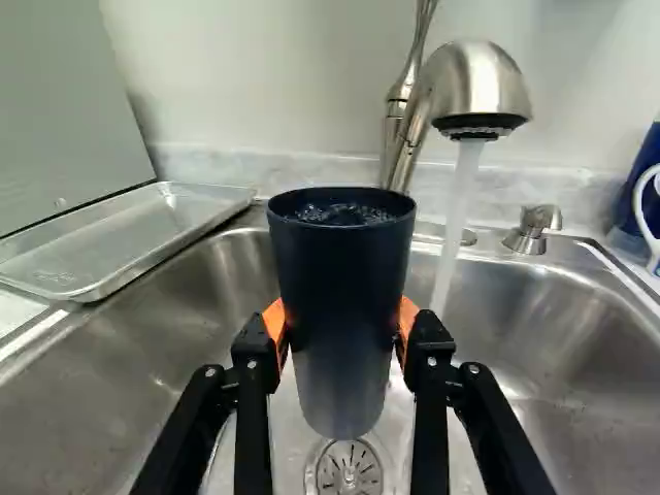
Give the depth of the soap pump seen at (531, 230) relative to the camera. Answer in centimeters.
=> Approximately 33.1 cm
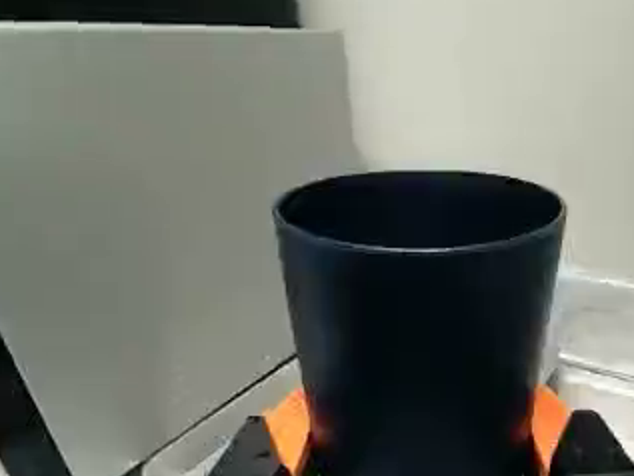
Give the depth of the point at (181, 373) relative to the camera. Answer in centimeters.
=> Approximately 39.6 cm
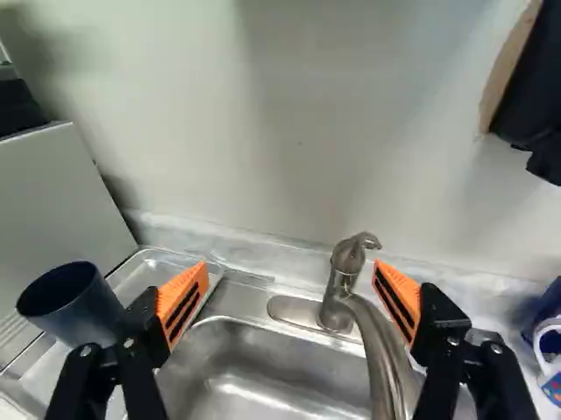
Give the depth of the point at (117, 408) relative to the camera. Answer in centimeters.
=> Approximately 34.8 cm
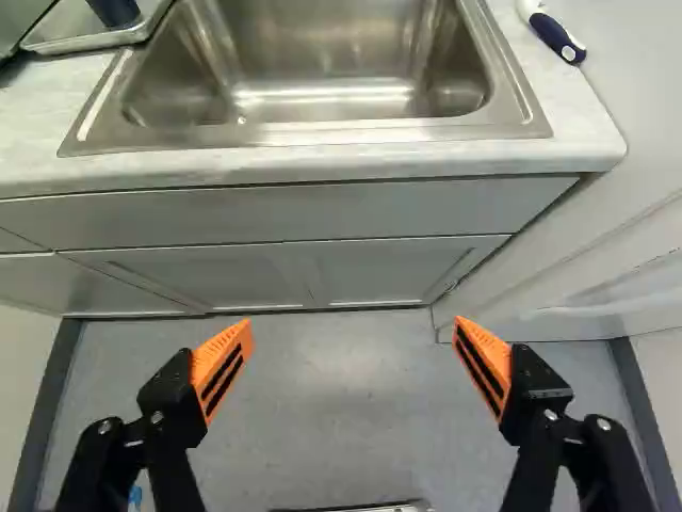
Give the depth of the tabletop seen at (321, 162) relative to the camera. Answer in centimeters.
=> Approximately 31.1 cm
